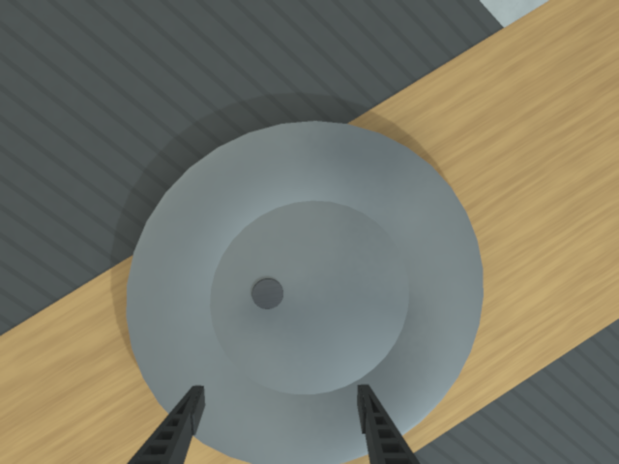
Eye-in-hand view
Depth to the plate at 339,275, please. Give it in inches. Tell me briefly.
14.0 inches.
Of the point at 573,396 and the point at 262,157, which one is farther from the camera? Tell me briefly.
The point at 573,396.
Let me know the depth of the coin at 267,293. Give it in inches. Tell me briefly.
Around 13.7 inches.
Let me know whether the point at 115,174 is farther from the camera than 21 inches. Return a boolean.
false
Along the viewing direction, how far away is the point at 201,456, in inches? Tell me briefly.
Approximately 14.5 inches.
